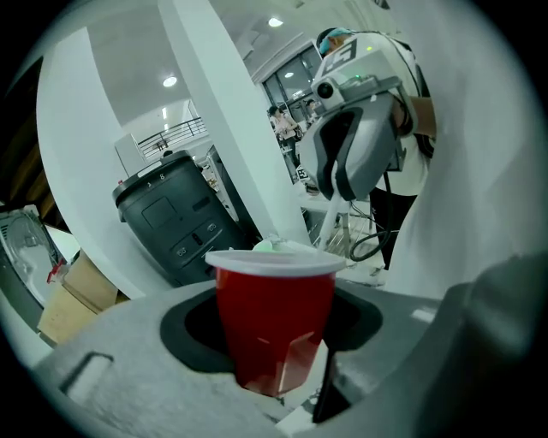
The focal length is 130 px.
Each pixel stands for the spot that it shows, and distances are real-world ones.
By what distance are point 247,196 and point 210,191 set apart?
0.310m

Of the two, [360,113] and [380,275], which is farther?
[380,275]

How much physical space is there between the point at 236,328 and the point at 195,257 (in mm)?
818

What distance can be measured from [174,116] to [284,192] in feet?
15.898

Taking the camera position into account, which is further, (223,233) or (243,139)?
(223,233)

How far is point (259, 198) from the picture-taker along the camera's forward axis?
0.586 meters

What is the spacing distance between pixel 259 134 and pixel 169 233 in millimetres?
688

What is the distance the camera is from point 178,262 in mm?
637

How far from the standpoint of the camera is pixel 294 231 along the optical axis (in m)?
0.749

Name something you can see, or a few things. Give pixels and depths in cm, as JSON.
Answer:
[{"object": "cup", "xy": [274, 321], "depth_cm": 5.1}]

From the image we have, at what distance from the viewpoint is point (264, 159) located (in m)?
0.537

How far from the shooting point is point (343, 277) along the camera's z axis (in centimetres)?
29.3

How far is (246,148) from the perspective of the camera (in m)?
0.478

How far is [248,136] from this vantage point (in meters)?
0.473

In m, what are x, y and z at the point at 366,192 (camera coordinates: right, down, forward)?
(0.053, -0.014, 0.064)

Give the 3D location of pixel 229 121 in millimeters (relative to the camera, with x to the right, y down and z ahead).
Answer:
(-169, -369, 413)

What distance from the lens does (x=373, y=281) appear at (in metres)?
0.247

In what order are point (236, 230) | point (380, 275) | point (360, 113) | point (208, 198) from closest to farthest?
1. point (360, 113)
2. point (380, 275)
3. point (208, 198)
4. point (236, 230)
